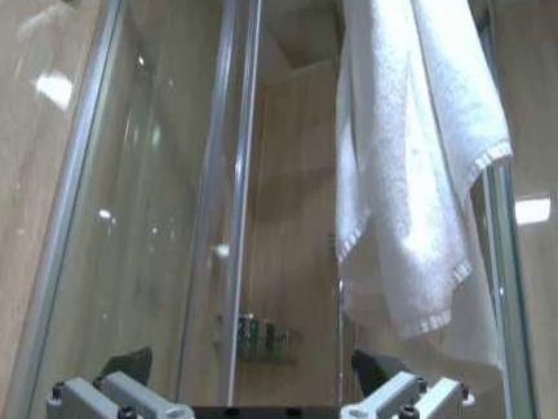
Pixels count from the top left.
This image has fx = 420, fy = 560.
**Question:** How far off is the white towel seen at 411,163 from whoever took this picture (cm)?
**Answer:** ~61.5 cm

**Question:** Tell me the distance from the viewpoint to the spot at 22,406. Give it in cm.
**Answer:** ~73.5 cm

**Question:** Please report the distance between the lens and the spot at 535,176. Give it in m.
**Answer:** ~1.362 m

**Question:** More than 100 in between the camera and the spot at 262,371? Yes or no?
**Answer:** no

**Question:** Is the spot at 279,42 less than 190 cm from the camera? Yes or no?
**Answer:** yes

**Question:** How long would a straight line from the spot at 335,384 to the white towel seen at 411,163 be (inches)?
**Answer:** ~33.8 in

